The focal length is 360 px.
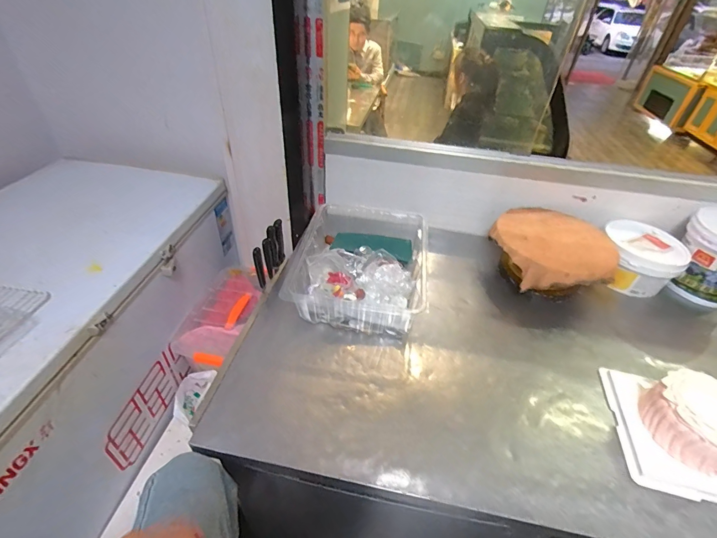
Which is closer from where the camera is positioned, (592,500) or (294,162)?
(592,500)

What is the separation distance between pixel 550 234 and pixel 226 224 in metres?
1.007

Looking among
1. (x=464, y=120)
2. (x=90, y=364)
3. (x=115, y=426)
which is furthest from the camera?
(x=464, y=120)

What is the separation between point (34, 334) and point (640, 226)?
4.685ft

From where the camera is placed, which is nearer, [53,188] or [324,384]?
[324,384]

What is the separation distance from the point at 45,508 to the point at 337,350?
60.6cm

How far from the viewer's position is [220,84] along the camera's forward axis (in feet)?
2.966

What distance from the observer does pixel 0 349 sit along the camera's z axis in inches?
24.06

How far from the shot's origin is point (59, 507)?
2.241ft

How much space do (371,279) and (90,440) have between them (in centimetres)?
69.2

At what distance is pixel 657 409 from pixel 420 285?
18.49 inches

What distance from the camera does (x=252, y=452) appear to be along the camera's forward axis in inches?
23.05

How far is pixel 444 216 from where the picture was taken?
44.03 inches

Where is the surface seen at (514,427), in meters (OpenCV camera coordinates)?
(0.287, 0.291, 0.653)

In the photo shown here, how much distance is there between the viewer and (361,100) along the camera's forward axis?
228.3 centimetres

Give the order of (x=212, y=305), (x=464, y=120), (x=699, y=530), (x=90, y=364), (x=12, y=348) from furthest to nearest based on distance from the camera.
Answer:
(x=464, y=120) → (x=212, y=305) → (x=90, y=364) → (x=12, y=348) → (x=699, y=530)

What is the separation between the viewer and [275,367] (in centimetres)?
70.8

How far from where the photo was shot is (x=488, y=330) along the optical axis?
0.843 metres

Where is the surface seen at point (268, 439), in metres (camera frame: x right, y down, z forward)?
(-0.152, 0.288, 0.601)

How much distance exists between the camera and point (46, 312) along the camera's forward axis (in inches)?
26.93

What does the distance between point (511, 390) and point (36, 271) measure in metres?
1.394

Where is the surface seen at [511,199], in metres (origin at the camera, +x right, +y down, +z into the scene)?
(0.456, -0.206, 1.059)
